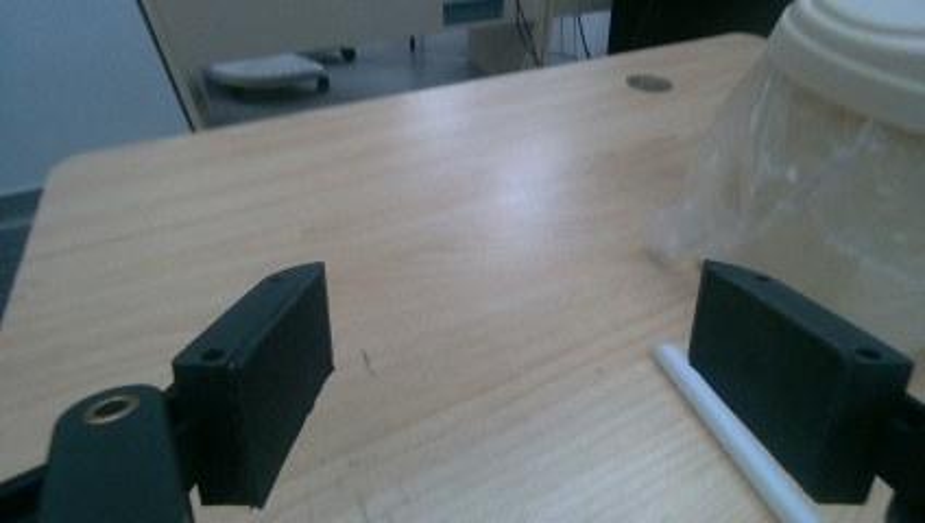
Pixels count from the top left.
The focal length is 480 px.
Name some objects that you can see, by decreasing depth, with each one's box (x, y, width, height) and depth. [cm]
- office chair: [207, 48, 149, 44]; 182.0 cm
- white plastic stick: [654, 344, 166, 179]; 19.5 cm

